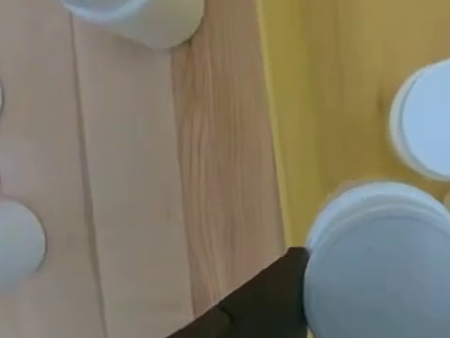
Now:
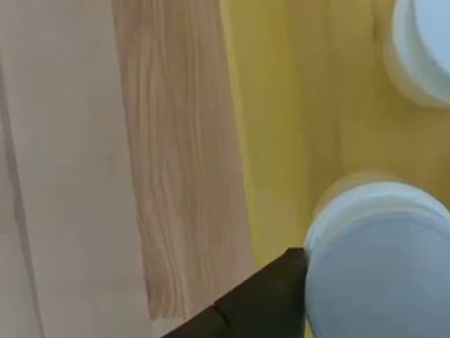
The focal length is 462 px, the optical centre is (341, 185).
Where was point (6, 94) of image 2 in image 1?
[86, 154]
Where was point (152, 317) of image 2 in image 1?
hidden
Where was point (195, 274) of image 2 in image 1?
hidden
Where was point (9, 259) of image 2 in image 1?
[83, 284]
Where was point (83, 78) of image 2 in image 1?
[147, 142]
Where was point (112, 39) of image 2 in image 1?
[171, 111]
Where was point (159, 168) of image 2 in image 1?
[206, 212]
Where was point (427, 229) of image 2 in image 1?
moved
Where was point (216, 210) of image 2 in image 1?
[250, 246]
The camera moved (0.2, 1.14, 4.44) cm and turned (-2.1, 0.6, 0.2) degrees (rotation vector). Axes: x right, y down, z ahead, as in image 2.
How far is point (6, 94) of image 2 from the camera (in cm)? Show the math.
Same point in image 1: (86, 154)
Lens distortion: too large to triangulate
Depth by eye ≈ 16.8 cm
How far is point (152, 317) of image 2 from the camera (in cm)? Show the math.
Same point in image 1: hidden, so can't triangulate
Depth by eye ≈ 17.9 cm
